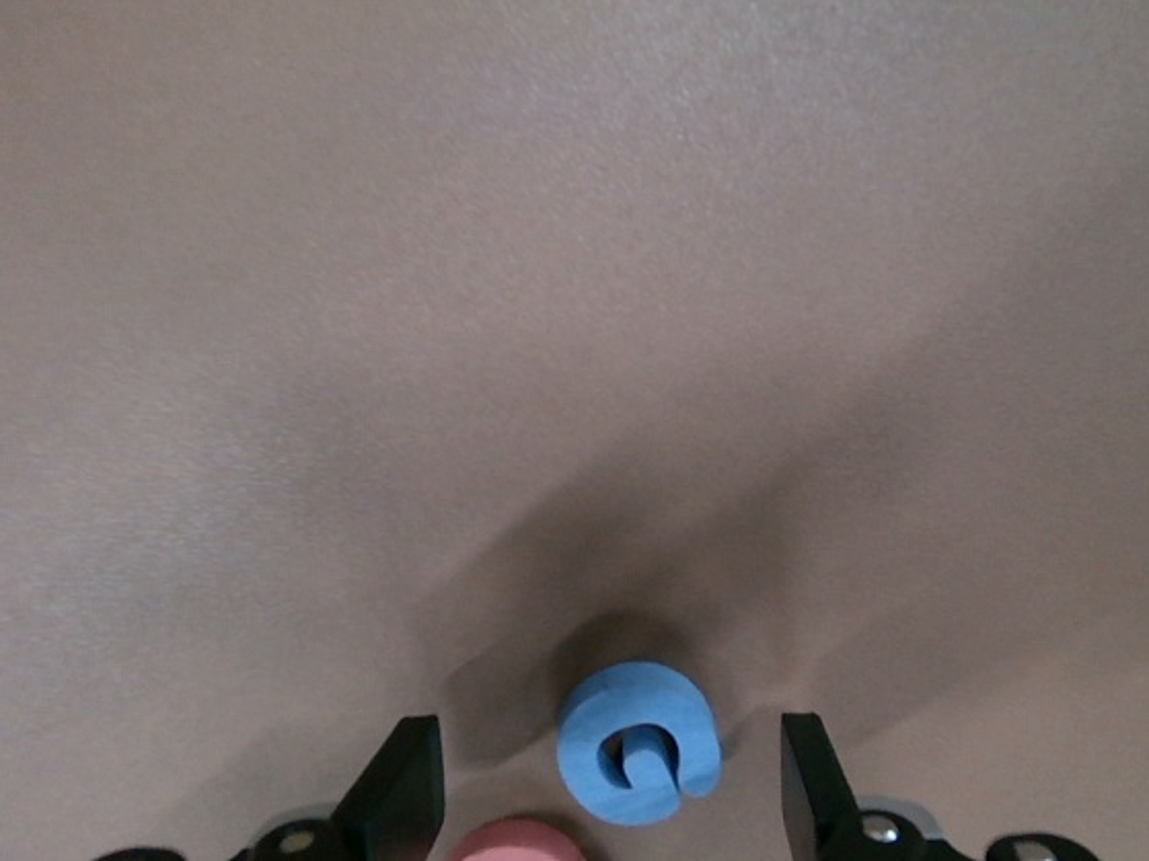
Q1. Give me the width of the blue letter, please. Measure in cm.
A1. roughly 3.1 centimetres

